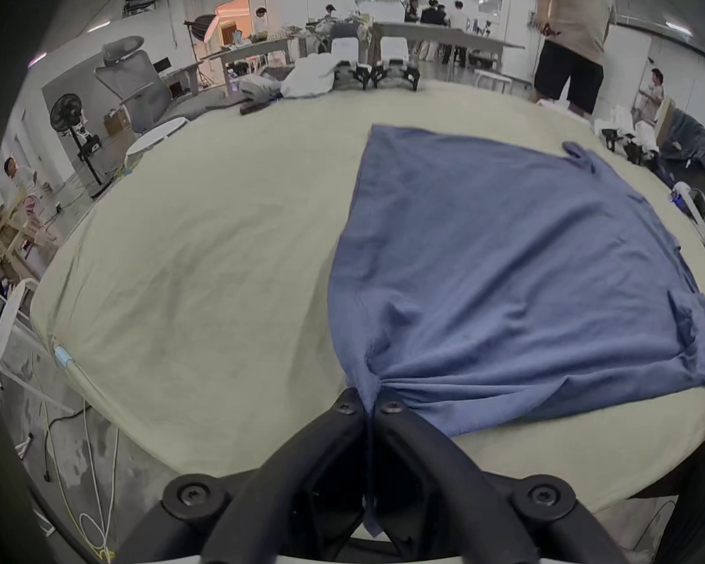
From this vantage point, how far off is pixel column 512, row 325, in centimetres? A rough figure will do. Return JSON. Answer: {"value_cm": 16}
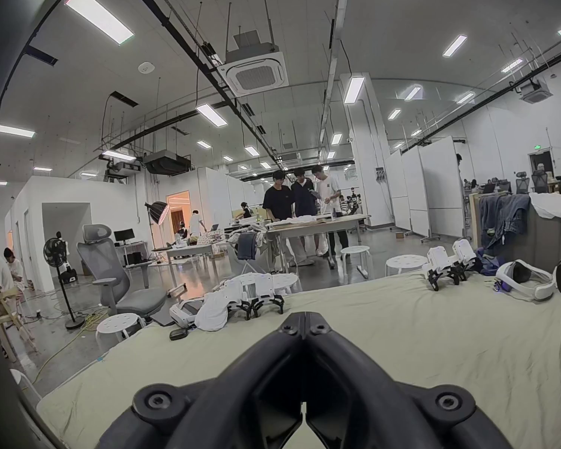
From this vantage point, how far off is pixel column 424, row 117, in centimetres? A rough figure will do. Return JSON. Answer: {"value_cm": 647}
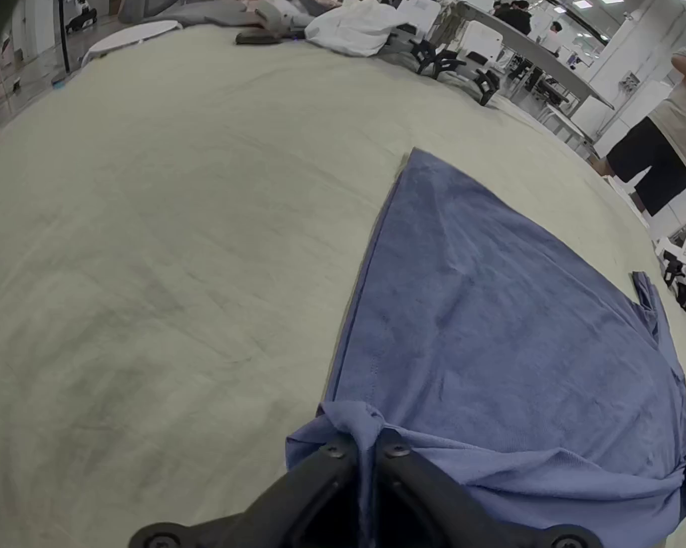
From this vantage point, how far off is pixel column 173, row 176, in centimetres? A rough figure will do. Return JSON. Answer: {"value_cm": 19}
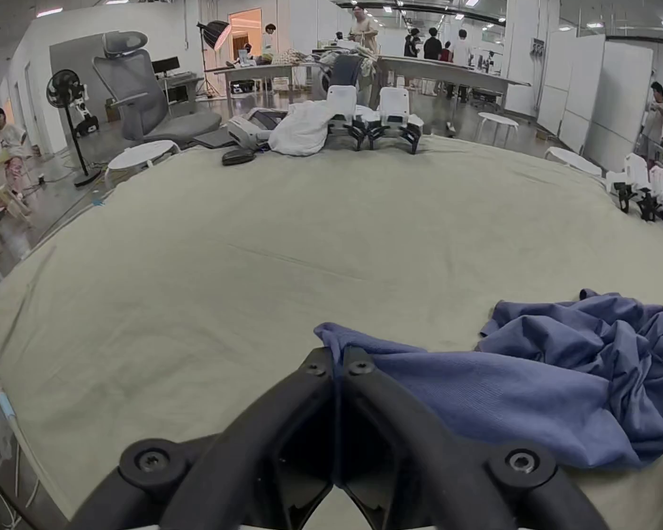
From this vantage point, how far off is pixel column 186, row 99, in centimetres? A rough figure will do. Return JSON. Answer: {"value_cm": 522}
